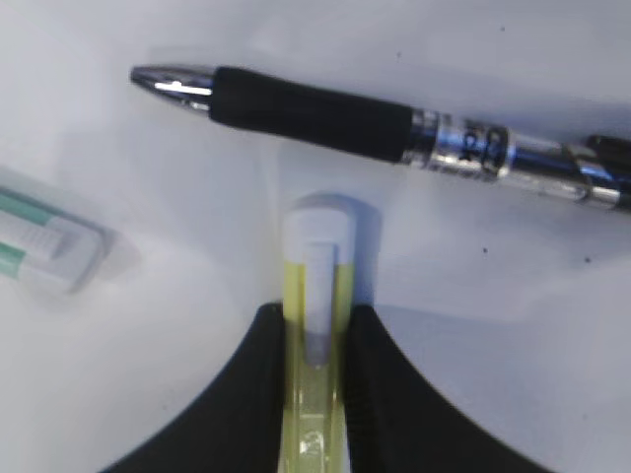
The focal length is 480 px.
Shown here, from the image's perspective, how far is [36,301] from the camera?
0.12 meters

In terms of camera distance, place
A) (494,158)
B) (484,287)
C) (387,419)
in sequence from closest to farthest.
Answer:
(387,419)
(494,158)
(484,287)

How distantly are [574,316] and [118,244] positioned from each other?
0.11m

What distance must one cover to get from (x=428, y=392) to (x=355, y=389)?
2.0 cm

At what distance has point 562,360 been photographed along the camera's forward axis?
0.395ft

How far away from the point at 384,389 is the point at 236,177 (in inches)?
2.11

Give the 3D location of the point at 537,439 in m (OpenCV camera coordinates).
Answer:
(0.059, 0.059, 0.130)

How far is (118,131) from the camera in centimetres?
10.3

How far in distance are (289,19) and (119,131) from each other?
0.140 feet

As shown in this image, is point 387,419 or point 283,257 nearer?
point 387,419

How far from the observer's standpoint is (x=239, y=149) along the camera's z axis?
103 mm

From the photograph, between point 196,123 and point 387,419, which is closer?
point 387,419

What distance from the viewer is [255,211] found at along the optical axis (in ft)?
0.36

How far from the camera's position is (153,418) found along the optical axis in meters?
0.13

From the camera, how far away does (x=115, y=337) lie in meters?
0.12

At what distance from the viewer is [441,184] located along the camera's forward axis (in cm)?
10.5

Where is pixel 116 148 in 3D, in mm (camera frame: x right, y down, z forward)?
(-43, -15, 104)
